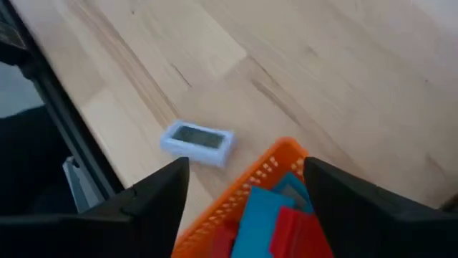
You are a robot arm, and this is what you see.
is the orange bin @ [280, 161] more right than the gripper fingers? yes
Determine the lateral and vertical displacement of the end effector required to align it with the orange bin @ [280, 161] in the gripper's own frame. 3.1 cm to the right and 3.2 cm down
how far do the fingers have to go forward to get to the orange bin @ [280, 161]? approx. 6.5 cm
